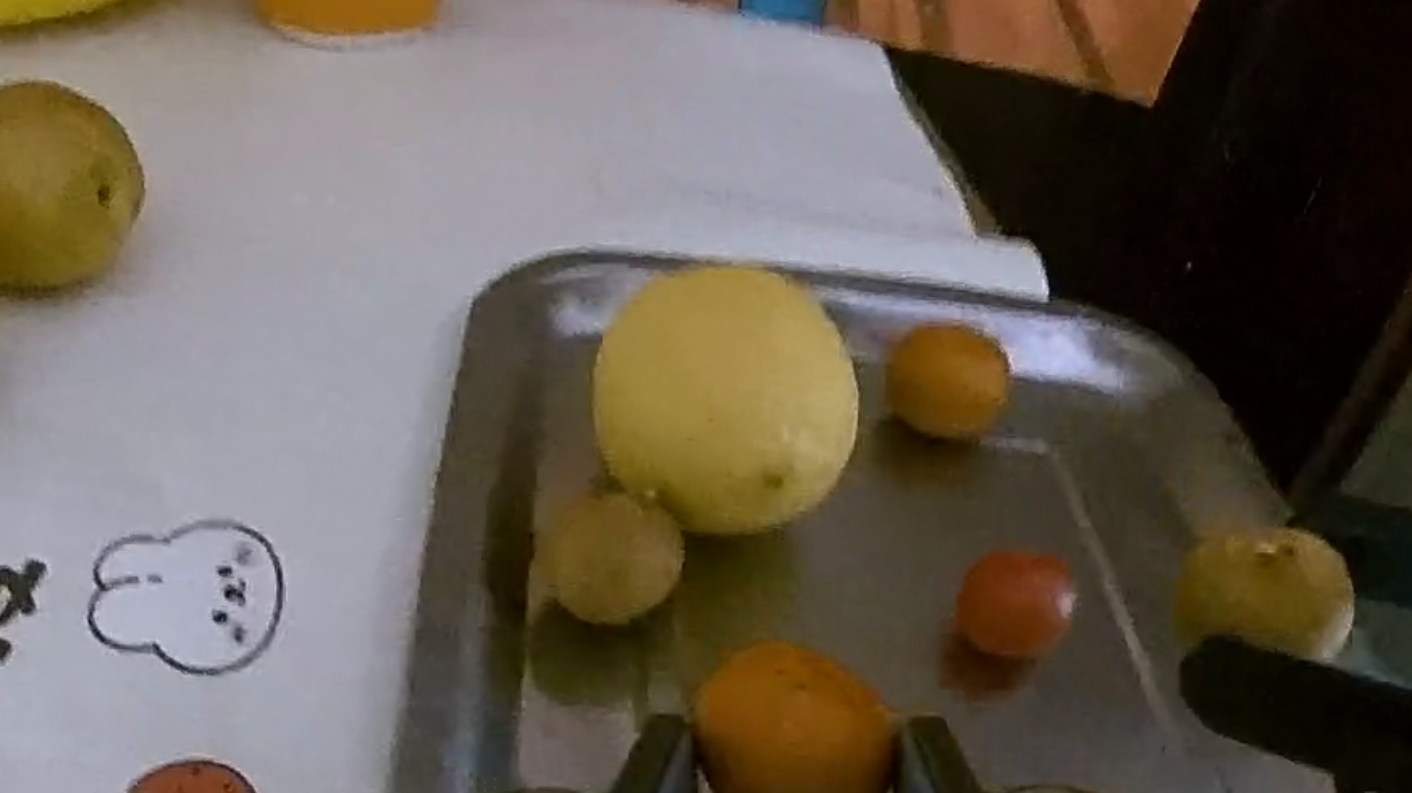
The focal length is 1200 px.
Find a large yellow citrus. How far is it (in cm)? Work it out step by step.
Pixel: (724, 377)
Opposite edges: (726, 265), (726, 533)
Apparent size = 533 - 265 = 268 px
Physical size ≈ 5.5 cm
Depth = focal length × physical size / apparent size = 1200 × 5.5 / 268 = 24.6 cm
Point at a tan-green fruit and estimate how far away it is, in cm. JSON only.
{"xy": [25, 172], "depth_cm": 23.5}
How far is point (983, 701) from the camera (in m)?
0.242
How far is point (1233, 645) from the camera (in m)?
0.169
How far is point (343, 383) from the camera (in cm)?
27.0
